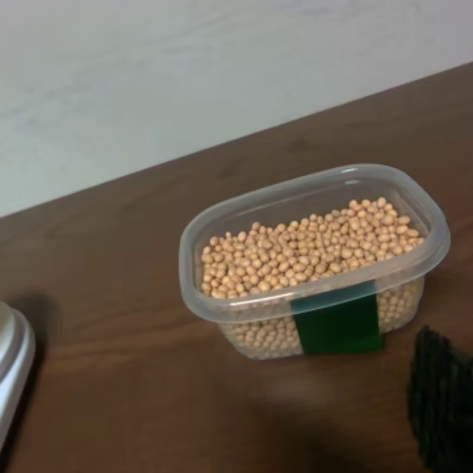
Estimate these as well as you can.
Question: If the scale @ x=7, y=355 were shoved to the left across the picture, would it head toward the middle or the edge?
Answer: The edge

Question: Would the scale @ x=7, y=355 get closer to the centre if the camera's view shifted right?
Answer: No

